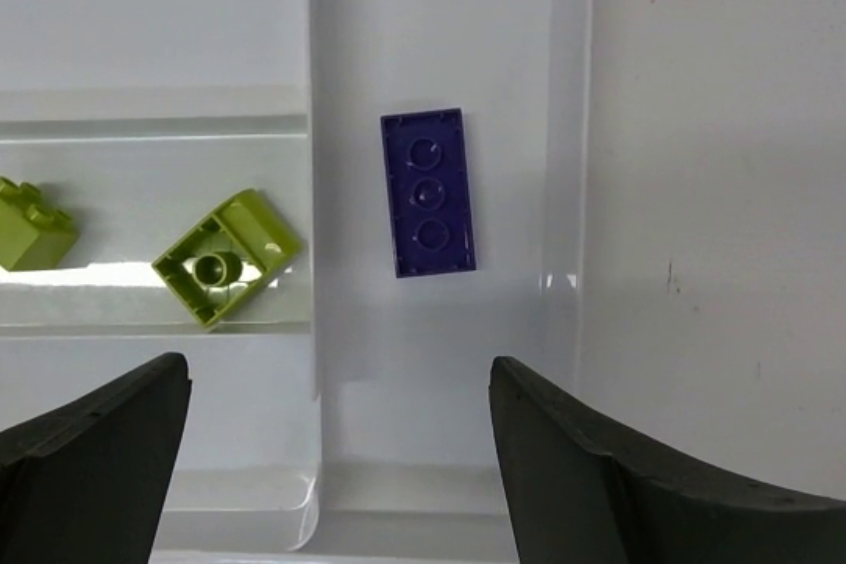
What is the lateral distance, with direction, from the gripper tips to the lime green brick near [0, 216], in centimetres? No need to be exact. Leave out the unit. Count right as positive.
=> -13
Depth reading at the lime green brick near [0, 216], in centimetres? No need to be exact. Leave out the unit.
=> 22
